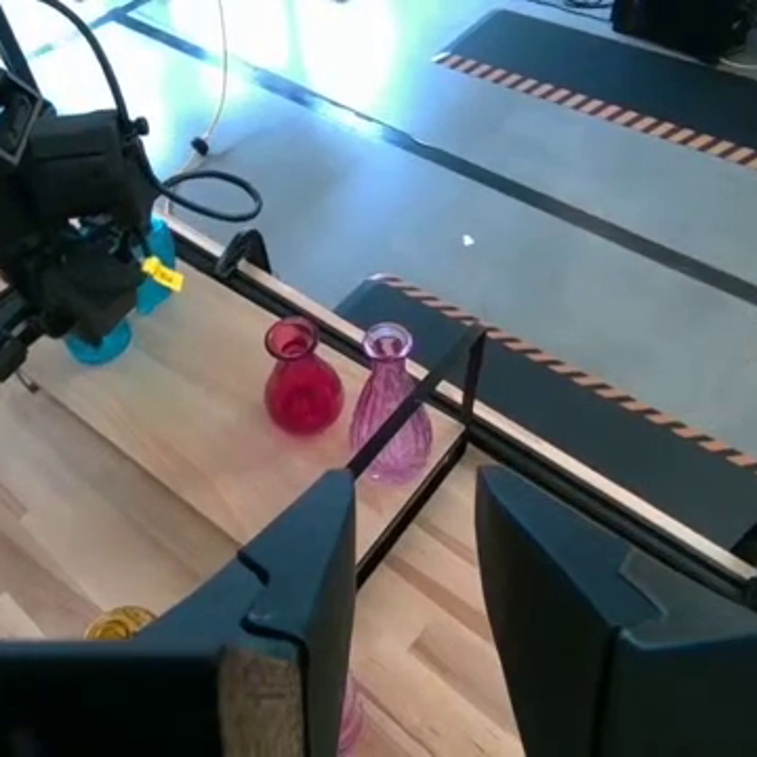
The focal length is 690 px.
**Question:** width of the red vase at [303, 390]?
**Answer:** My estimate is 5.6 cm.

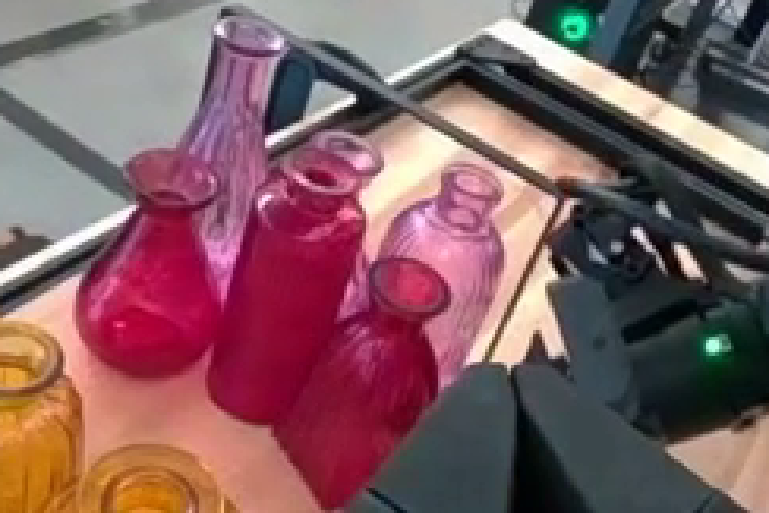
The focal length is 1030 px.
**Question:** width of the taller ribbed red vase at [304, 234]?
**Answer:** My estimate is 4.7 cm.

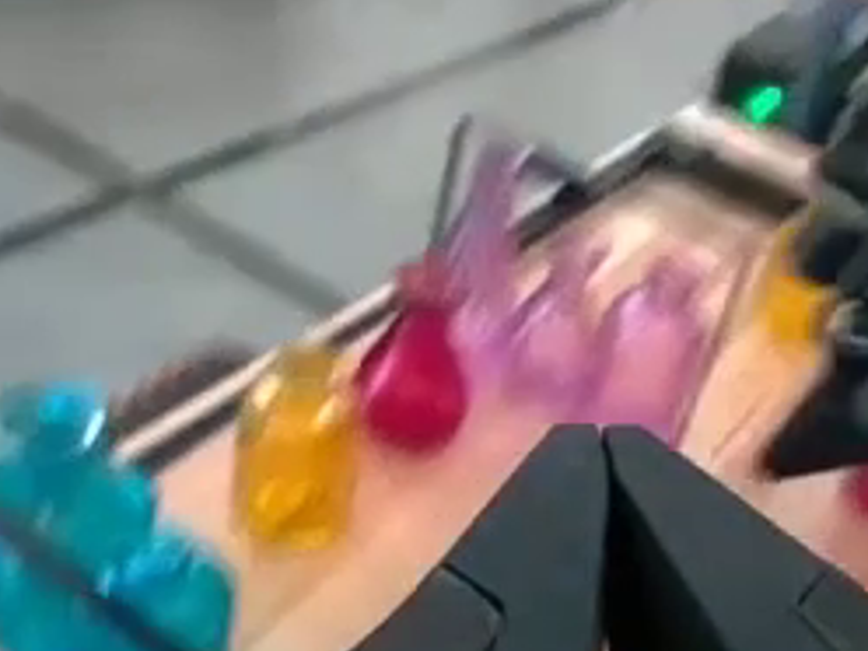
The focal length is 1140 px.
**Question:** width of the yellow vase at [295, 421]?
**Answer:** My estimate is 5.5 cm.

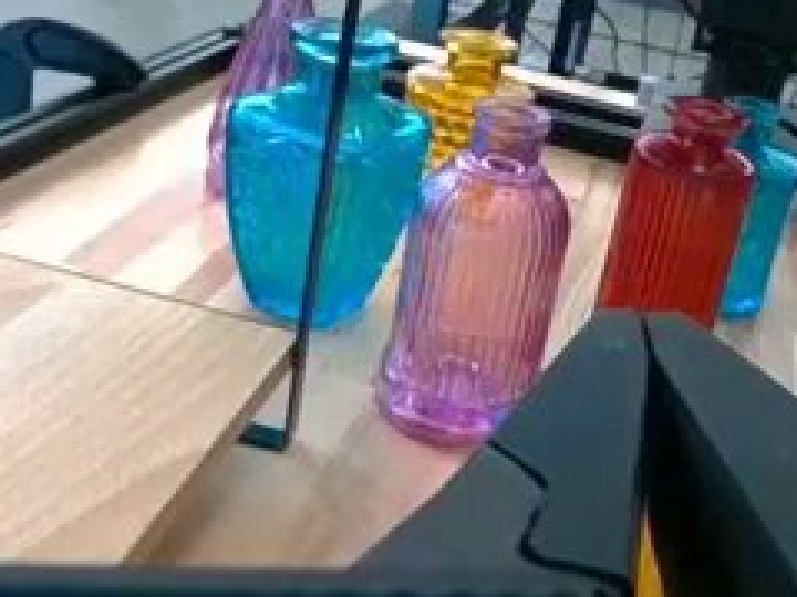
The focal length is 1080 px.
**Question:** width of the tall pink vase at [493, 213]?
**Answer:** My estimate is 5.7 cm.

